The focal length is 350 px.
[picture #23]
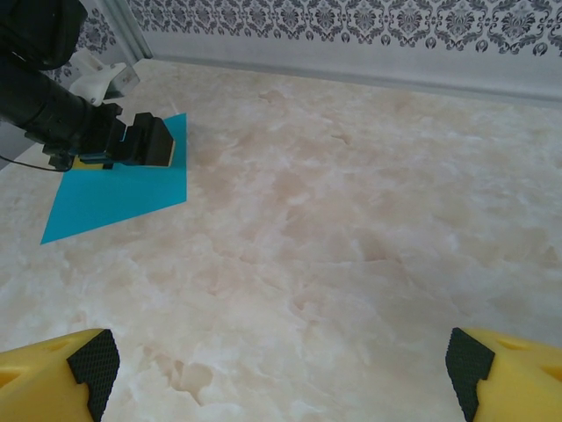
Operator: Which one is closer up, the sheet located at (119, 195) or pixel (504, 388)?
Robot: Pixel (504, 388).
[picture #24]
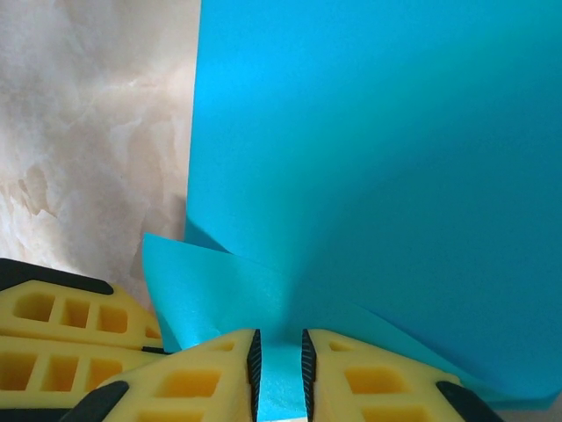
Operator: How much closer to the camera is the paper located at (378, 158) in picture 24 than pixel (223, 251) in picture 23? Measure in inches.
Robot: 11.4 in.
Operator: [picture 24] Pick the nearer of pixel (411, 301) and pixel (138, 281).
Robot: Pixel (411, 301).
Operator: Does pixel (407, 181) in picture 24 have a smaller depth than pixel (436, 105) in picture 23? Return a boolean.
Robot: True
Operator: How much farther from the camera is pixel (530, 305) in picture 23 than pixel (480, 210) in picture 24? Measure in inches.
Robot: 8.0 in.
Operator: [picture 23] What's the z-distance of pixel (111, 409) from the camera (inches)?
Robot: Approximately 11.3 in.
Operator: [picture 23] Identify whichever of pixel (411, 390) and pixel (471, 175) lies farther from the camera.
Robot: Pixel (471, 175).
